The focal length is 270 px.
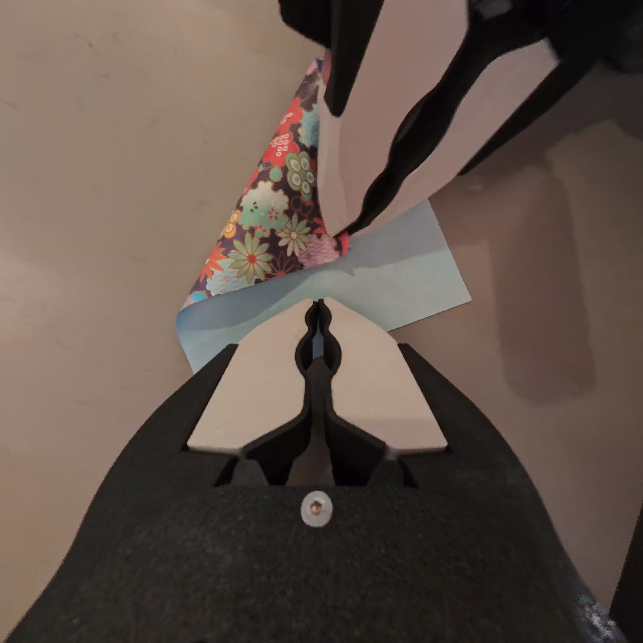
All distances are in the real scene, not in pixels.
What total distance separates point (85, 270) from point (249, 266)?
0.099 meters

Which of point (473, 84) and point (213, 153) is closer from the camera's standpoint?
point (473, 84)

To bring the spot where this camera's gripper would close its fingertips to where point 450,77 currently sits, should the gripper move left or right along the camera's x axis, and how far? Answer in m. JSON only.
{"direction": "right", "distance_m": 0.043}

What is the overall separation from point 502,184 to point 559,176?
0.109 feet

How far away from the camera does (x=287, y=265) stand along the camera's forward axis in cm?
12.9

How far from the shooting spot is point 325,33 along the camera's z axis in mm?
83

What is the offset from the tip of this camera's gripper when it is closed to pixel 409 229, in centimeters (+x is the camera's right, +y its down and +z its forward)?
(5.0, -4.1, 0.8)

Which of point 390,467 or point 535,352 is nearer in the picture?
point 390,467

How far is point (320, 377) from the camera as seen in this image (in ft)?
0.467

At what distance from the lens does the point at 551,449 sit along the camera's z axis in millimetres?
139

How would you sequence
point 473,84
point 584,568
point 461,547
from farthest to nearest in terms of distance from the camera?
point 584,568
point 473,84
point 461,547

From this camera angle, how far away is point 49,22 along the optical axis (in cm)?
16.0

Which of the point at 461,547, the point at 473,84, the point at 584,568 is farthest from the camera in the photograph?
the point at 584,568

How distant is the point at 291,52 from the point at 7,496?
11.20 inches

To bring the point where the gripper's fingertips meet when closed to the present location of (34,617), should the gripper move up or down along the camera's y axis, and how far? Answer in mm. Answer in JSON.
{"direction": "down", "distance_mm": 54}

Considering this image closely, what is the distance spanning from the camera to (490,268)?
0.149m

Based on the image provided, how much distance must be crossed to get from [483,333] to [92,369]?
8.17 inches

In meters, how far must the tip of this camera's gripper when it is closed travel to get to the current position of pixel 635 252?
0.179

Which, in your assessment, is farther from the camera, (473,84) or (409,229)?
(409,229)

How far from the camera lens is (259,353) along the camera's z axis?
0.090 metres

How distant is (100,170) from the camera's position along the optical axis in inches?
5.98

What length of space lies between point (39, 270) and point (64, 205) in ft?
0.126

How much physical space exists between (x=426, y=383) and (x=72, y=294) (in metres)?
0.180

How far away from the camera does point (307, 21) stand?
0.265ft

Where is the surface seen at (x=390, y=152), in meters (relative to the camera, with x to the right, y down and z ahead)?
(0.025, -0.061, 0.097)

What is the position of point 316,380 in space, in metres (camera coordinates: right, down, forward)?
(-0.003, 0.031, 0.142)

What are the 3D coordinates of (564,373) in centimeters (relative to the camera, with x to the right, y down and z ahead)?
(12.9, 2.8, 14.4)
